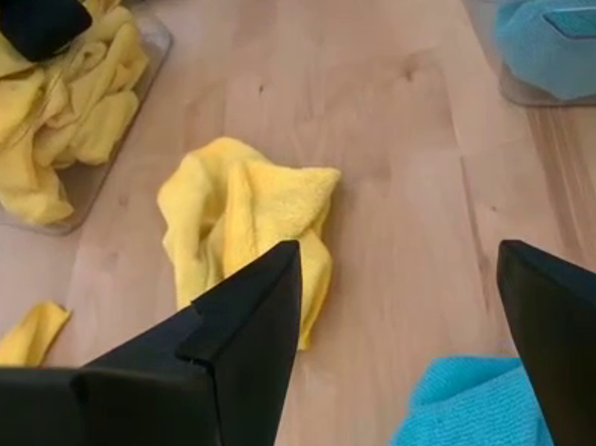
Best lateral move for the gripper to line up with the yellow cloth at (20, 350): left.
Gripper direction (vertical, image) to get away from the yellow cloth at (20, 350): up.
